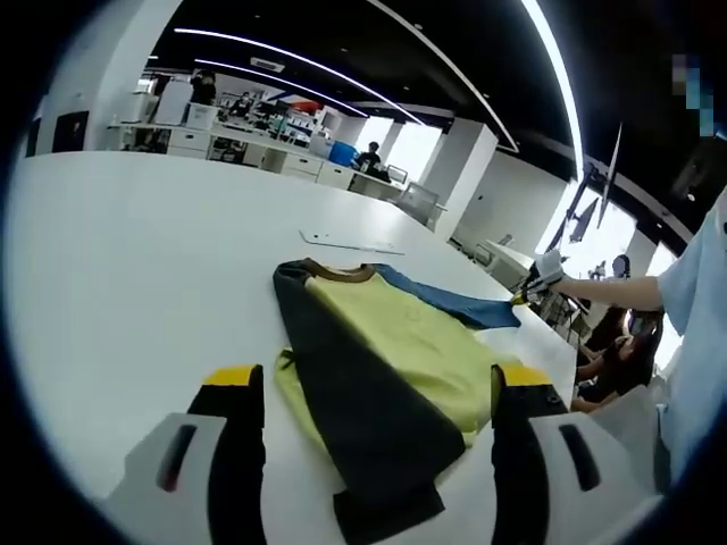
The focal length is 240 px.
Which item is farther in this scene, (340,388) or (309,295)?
(309,295)

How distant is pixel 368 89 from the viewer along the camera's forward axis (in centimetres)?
410.1

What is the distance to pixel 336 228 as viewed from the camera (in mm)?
604

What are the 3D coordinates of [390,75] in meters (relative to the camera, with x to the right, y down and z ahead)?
(0.283, -3.522, 3.366)

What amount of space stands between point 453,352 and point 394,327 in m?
0.099

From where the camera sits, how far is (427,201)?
298.2cm

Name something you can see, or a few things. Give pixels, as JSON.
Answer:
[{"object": "white worktop", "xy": [136, 273]}]

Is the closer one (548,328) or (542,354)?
(542,354)

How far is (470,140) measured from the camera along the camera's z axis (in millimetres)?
3708

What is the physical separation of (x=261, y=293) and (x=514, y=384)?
0.932 feet

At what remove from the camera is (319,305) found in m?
0.277

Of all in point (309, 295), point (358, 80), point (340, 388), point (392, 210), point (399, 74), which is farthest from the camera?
point (358, 80)

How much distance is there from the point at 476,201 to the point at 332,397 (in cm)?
533.9

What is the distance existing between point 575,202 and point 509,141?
399.7 centimetres

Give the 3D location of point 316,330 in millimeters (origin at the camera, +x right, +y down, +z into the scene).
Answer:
(-62, 68, 245)

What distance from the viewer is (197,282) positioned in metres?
0.234

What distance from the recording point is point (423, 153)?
5.145 m

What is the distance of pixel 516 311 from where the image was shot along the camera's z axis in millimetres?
655
